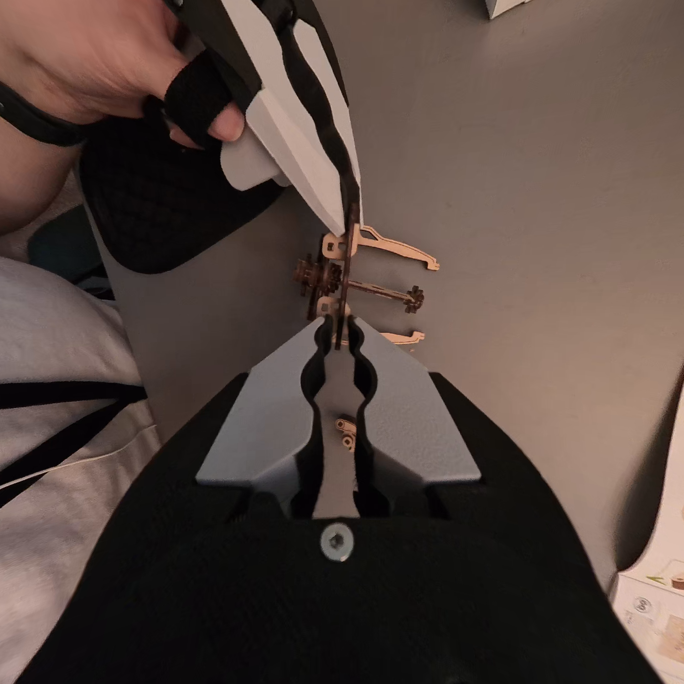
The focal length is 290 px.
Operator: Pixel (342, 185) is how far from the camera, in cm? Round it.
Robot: 14 cm
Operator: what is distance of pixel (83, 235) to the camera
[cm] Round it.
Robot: 40 cm
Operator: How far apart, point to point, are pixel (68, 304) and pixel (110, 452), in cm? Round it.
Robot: 12 cm
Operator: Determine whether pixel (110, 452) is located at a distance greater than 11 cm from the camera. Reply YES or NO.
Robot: YES
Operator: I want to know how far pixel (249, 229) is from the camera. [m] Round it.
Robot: 0.22 m
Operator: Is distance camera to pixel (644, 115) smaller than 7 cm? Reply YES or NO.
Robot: NO
